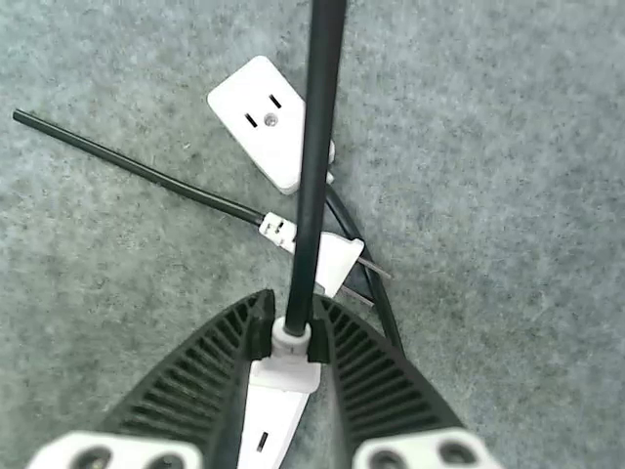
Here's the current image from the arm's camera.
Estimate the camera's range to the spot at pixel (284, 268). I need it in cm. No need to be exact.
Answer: 19 centimetres.
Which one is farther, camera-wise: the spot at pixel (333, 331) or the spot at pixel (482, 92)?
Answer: The spot at pixel (482, 92).
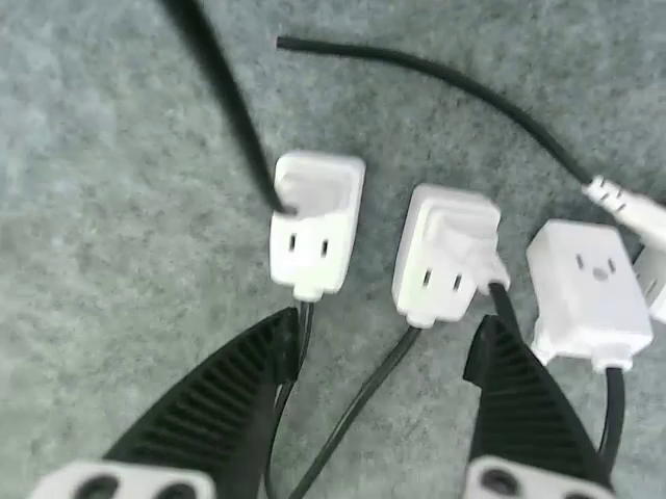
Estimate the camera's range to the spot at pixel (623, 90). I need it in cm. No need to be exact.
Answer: 17 centimetres.
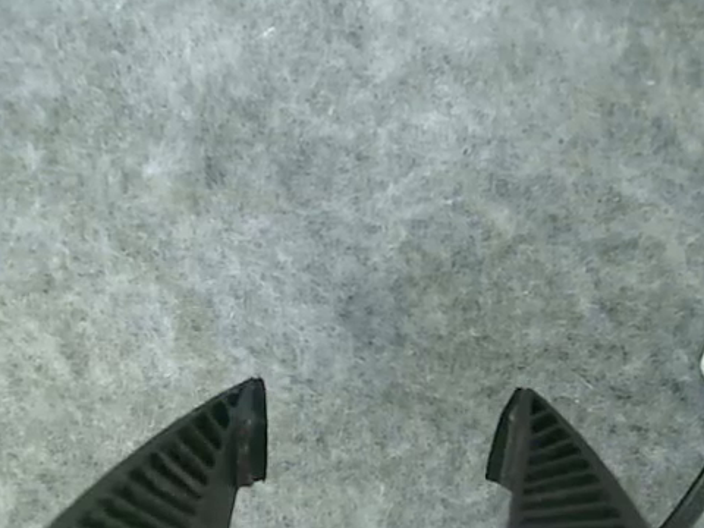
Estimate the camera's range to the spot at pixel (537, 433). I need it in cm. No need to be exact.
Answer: 12 centimetres.
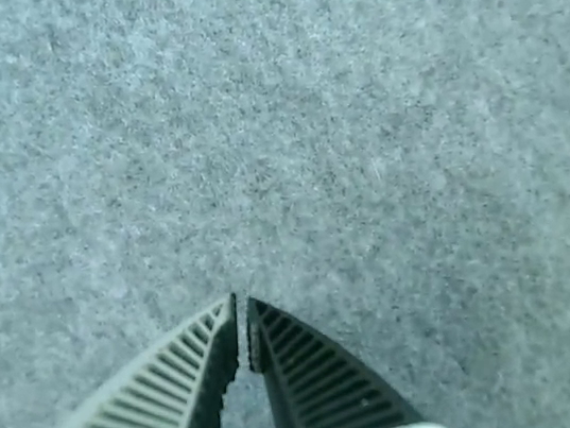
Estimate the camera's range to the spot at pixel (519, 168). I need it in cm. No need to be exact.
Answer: 14 centimetres.
